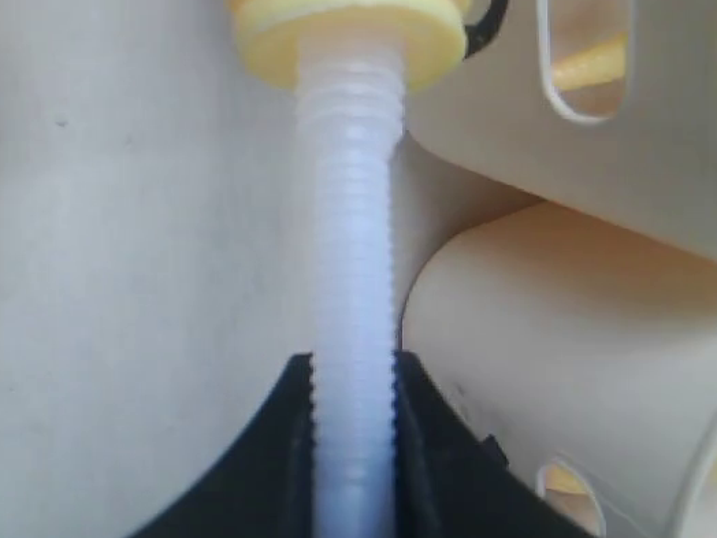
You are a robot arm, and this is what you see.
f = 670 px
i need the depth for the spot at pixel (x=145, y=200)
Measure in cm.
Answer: 23.0
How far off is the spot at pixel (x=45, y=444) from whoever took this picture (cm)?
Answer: 23.6
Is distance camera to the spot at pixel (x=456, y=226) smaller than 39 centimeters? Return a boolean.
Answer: True
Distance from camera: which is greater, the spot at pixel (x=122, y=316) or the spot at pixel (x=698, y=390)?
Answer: spot at pixel (x=122, y=316)
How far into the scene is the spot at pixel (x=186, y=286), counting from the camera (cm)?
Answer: 24.7
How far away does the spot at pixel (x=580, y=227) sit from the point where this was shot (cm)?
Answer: 25.2
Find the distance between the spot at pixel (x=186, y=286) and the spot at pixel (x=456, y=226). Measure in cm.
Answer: 12.4
